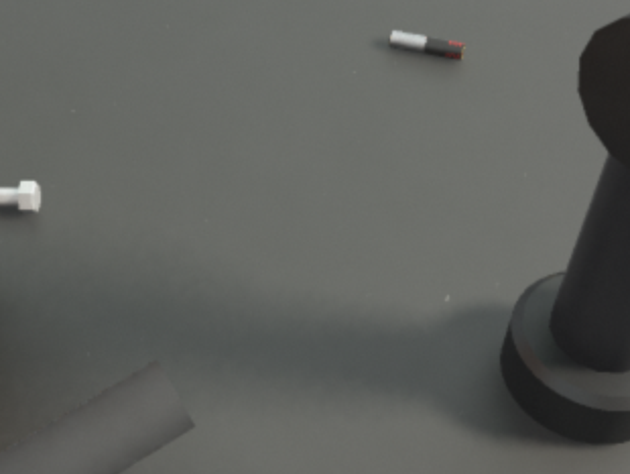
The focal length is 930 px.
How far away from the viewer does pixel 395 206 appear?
0.50 meters

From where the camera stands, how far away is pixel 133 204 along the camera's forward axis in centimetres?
49.1

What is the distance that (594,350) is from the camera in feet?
1.26

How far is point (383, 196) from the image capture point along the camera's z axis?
50.0cm

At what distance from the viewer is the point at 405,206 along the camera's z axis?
1.628ft

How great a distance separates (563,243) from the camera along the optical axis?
48.3cm

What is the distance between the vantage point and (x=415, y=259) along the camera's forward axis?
18.63 inches

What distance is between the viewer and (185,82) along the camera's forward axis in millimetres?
557

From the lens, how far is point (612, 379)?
391 mm
